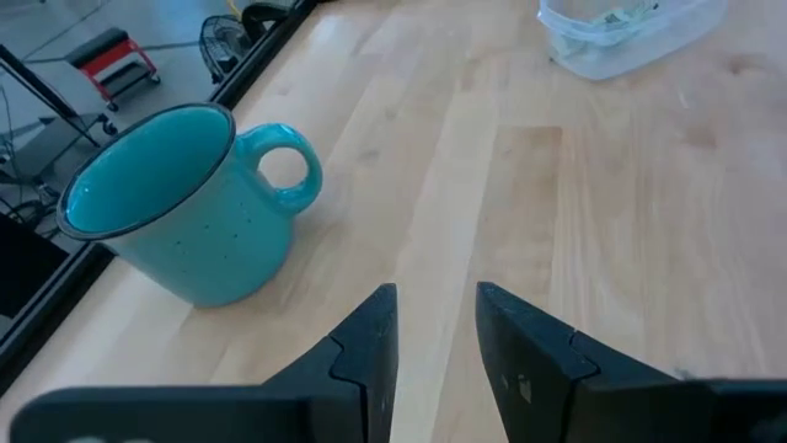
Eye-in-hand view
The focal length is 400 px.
whats the distance to the mug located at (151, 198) from the gripper fingers
Answer:
around 24.6 centimetres
how far to the handle from gripper tips in each direction
Answer:
left 8.9 centimetres, up 2.2 centimetres and forward 15.9 centimetres
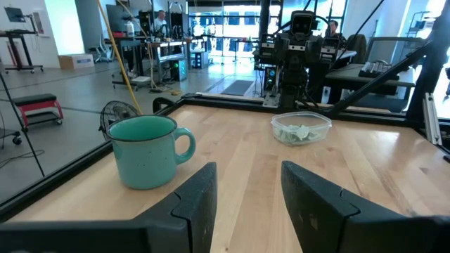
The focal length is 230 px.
whats the distance to the mug located at (143, 148) from the gripper fingers
Answer:
around 26.7 centimetres
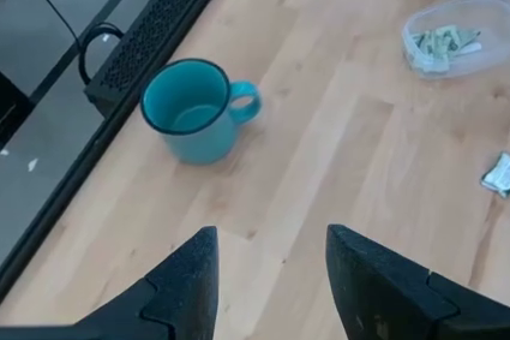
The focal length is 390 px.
whats the distance to the mug from the gripper fingers
Answer:
around 44.3 centimetres
